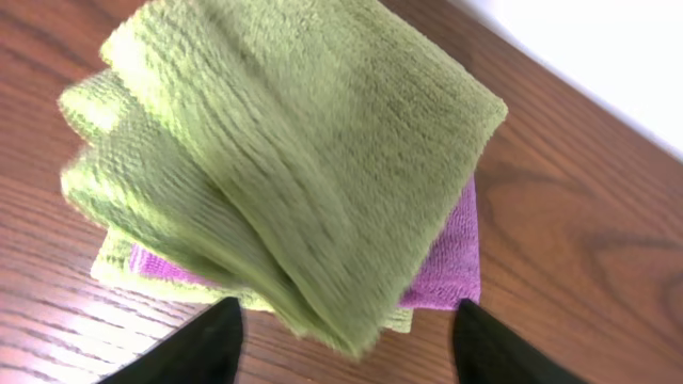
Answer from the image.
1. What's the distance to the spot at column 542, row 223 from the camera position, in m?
0.257
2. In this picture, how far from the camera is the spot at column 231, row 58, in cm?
11.6
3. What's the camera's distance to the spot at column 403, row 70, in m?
0.140
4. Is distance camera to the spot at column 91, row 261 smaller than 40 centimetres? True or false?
True
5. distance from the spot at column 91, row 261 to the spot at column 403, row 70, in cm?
18.4
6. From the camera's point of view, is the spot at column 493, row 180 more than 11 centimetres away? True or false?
True
